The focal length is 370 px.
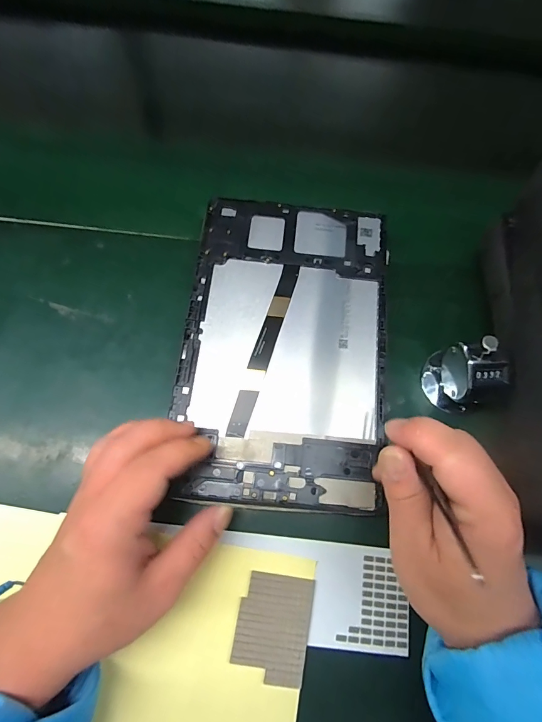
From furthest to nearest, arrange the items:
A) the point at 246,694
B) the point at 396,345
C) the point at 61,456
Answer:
1. the point at 396,345
2. the point at 61,456
3. the point at 246,694

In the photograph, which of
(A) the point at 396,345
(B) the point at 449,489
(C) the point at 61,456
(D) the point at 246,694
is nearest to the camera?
(B) the point at 449,489

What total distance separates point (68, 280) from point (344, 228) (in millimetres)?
237

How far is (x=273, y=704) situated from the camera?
22.3cm

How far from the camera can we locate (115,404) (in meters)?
0.29

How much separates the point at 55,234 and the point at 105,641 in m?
0.32

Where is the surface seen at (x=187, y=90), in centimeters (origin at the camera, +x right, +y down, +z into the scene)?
(-16.6, -54.1, 78.7)

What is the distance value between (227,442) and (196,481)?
0.03m

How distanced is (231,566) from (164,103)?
854 mm

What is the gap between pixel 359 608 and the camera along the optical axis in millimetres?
244

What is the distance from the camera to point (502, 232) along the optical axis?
0.29 m

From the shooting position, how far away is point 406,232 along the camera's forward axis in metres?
1.00

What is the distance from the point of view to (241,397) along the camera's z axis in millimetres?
267

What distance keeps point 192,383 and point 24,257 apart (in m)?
0.20

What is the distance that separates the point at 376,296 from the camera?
11.64 inches

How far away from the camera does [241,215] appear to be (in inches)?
12.69

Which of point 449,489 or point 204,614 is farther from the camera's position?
point 204,614

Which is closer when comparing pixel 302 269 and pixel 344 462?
pixel 344 462

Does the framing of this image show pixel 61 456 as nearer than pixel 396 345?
Yes

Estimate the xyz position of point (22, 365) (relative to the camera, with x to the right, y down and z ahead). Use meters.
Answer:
(-0.193, 0.005, 0.299)

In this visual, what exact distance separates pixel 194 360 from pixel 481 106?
0.89 metres

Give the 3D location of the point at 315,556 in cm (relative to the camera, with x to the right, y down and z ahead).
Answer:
(3.2, 13.7, 25.4)

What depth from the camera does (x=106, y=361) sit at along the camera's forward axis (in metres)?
0.30
